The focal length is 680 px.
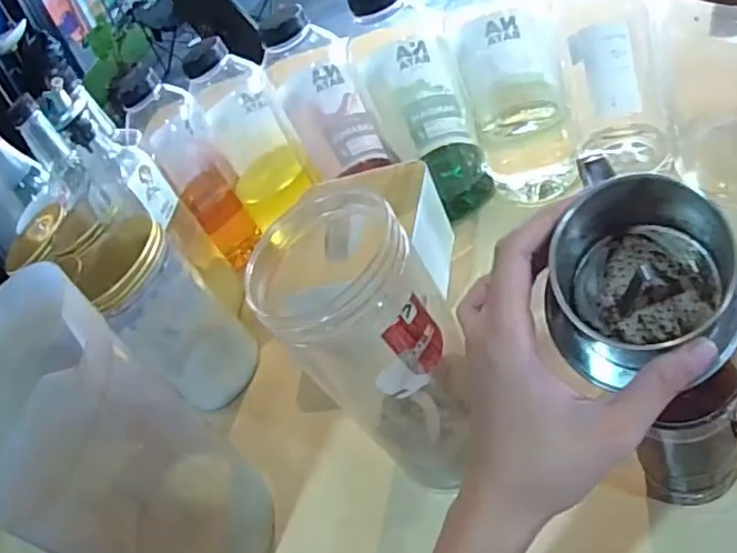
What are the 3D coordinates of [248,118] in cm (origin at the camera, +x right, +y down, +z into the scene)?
(-12.6, -15.2, 65.7)

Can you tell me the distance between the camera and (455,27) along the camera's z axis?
21.39 inches

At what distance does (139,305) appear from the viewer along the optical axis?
523 mm

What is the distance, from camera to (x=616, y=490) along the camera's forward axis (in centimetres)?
39.7

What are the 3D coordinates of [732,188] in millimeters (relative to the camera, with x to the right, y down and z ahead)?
(302, -81, 517)

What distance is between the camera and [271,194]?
666mm

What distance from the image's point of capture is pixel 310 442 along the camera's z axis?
537 millimetres

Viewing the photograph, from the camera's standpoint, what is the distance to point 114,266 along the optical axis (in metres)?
0.521

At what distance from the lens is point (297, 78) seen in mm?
605

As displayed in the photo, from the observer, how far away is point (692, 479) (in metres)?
0.342

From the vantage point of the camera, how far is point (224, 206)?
68.9cm
